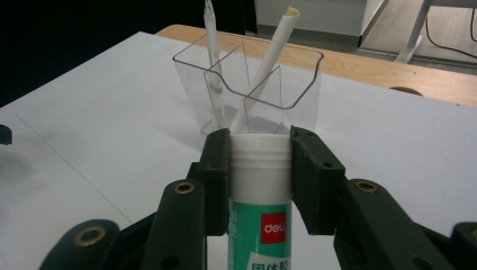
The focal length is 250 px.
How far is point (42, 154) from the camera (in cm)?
32.0
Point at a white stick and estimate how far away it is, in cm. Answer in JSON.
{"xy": [290, 17], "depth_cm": 19.4}
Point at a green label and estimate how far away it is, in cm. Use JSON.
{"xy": [260, 222], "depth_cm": 8.8}
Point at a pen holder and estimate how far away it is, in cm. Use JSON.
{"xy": [279, 109], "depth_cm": 18.4}
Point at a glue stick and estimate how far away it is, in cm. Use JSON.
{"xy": [260, 151], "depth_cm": 8.9}
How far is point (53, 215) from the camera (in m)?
0.251
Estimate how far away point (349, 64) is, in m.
0.387
